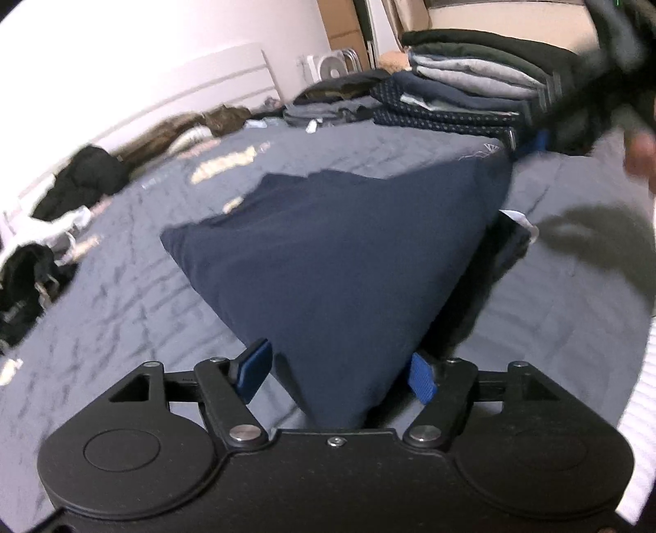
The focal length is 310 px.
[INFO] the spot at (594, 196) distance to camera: 0.254 metres.
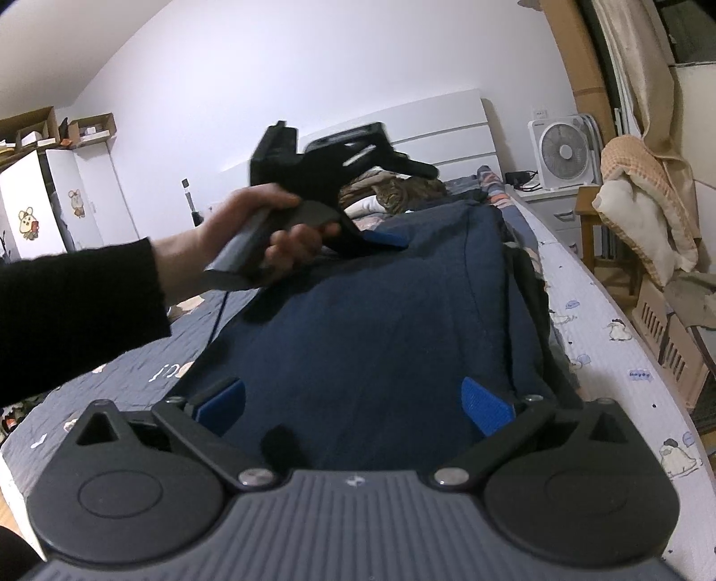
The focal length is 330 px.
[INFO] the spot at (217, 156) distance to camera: 1.821 metres.
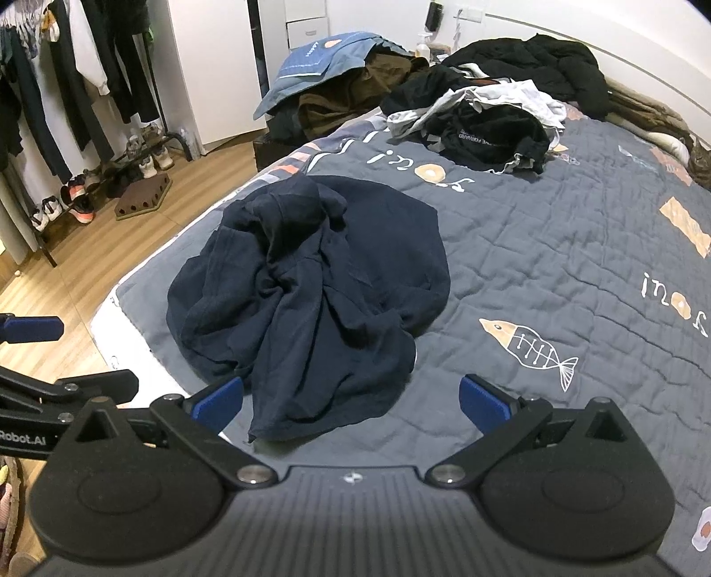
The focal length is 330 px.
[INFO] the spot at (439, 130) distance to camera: 0.594 metres.
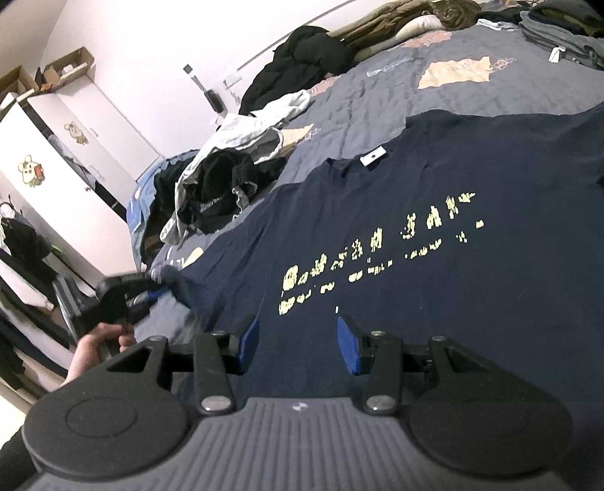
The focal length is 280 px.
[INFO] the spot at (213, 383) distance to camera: 0.063 metres.
